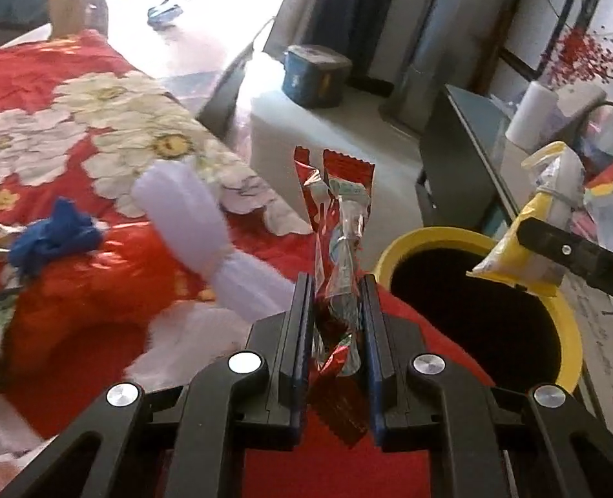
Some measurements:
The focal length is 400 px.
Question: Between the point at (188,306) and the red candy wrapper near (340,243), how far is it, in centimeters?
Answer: 12.2 centimetres

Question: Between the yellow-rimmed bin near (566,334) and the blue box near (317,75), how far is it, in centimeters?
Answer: 165.3 centimetres

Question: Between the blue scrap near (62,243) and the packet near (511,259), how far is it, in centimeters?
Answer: 28.0 centimetres

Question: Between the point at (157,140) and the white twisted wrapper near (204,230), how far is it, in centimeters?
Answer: 18.9 centimetres

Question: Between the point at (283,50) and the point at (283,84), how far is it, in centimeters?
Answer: 23.1 centimetres

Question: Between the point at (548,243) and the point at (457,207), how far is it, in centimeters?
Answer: 90.8 centimetres

